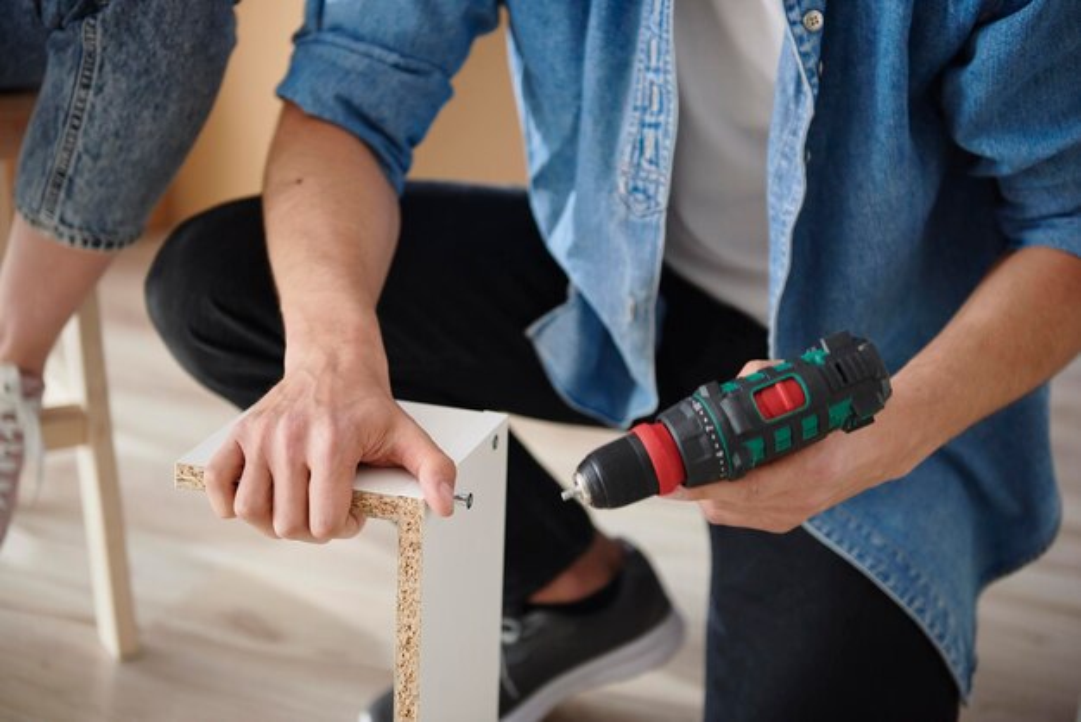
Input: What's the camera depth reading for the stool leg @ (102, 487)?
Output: roughly 174 centimetres
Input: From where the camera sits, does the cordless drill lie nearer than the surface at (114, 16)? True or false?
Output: true
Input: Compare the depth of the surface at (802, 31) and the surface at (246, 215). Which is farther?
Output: the surface at (246, 215)
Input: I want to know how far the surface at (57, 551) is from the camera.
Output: roughly 195 centimetres
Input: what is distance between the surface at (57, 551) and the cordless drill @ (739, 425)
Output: roughly 97 centimetres
